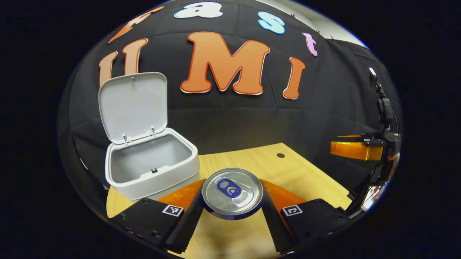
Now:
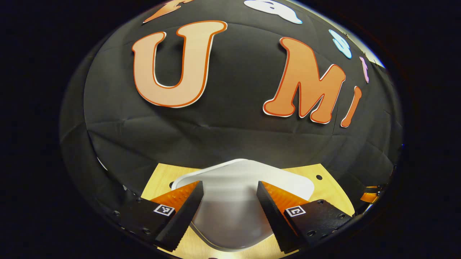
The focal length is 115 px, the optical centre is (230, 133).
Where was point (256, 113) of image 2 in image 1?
[179, 94]
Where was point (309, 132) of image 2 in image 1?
[242, 105]
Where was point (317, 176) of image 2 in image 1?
[278, 154]
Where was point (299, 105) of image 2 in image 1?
[215, 80]
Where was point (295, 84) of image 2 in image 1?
[205, 64]
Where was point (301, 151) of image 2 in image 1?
[244, 127]
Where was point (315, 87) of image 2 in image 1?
[228, 62]
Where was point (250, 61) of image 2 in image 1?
[165, 58]
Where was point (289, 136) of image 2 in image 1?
[217, 111]
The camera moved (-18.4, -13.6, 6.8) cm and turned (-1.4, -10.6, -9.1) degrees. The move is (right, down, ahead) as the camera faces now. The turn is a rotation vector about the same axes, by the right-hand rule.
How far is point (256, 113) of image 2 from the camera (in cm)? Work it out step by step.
Same point in image 1: (179, 94)
Lens distortion: too large to triangulate
Depth ≈ 35.0 cm
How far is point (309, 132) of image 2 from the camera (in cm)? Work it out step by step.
Same point in image 1: (242, 105)
Lens distortion: too large to triangulate
Depth ≈ 43.6 cm
